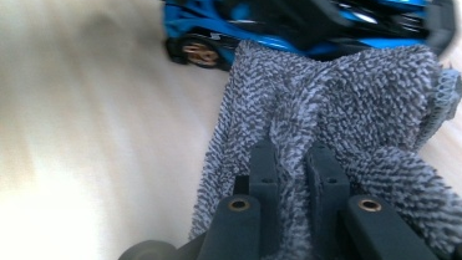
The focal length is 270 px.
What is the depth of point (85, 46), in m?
0.164
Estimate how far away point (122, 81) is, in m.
0.153
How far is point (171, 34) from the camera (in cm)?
14.6
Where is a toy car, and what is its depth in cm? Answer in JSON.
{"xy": [323, 27], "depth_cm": 11.3}
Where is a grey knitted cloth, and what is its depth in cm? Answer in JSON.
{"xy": [367, 102], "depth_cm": 9.5}
